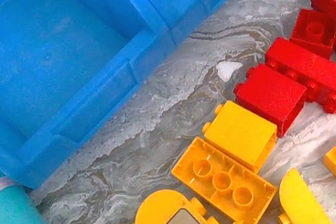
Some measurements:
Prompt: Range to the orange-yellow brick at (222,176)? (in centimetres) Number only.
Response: 24.1

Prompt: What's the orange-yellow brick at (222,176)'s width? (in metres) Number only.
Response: 0.031

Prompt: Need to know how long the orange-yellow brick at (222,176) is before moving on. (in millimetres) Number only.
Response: 64

